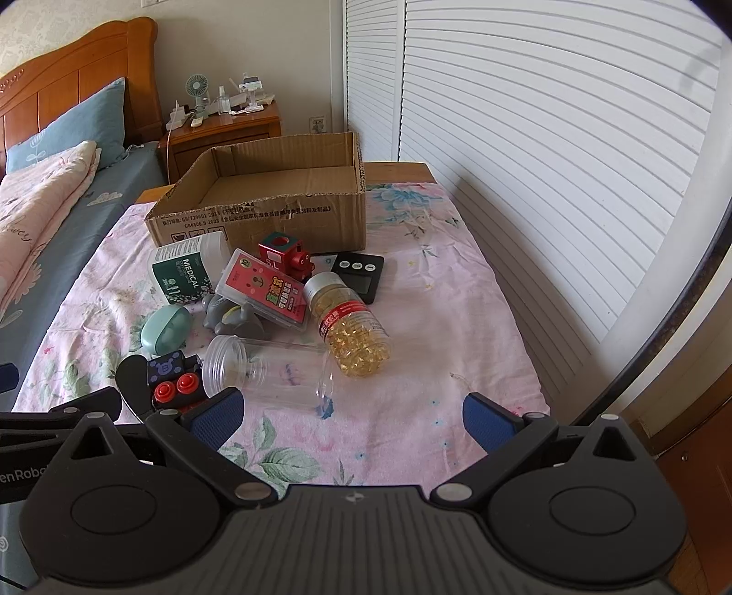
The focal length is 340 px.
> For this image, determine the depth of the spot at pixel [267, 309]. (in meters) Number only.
0.292
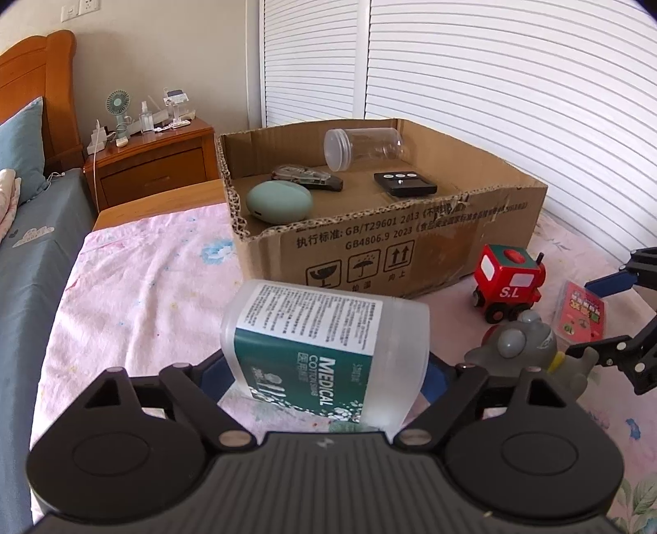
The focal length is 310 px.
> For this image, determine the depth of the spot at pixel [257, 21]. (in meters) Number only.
1.014
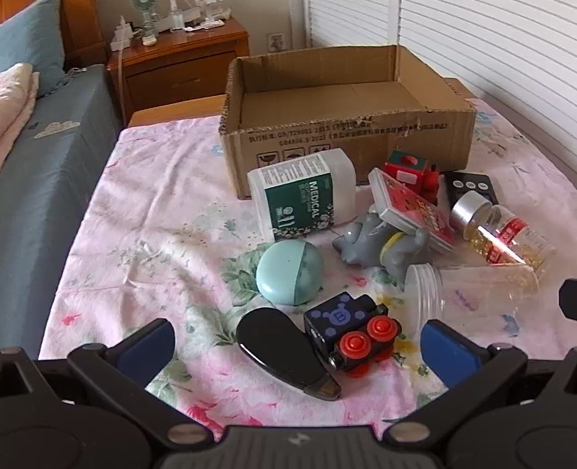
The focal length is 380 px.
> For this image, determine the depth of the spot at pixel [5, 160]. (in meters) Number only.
0.704
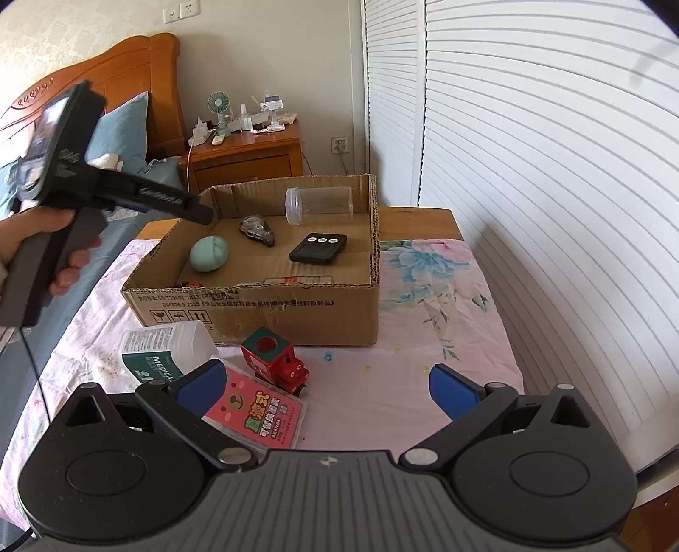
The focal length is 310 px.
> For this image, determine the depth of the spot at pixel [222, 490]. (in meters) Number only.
0.046
